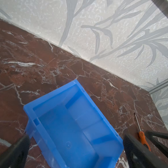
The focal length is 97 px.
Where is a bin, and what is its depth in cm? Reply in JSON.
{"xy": [70, 134], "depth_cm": 29.9}
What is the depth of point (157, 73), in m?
0.690
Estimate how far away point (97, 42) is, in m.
0.531
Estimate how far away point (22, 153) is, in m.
0.084
